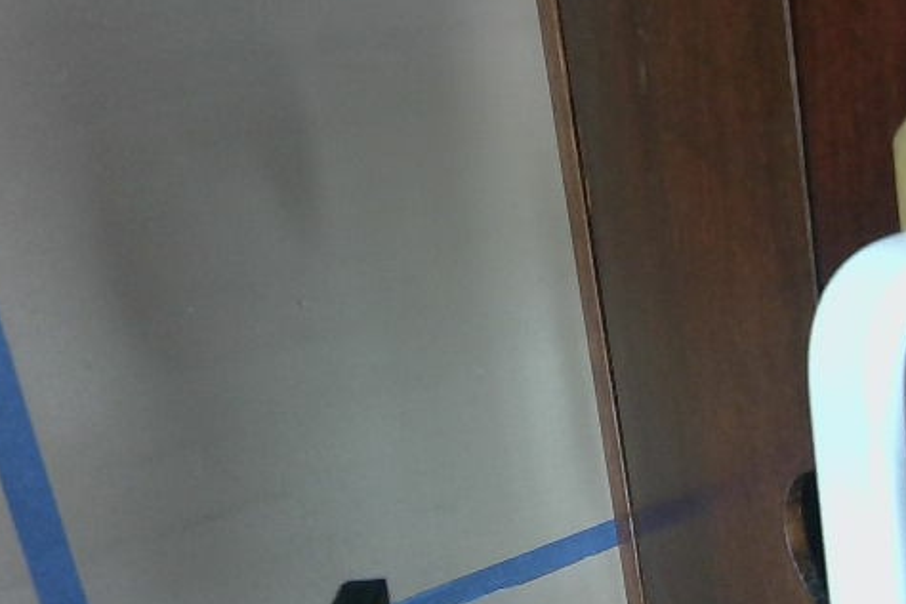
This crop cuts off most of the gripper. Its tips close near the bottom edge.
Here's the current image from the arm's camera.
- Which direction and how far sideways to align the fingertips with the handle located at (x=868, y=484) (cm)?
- 2.9 centimeters right
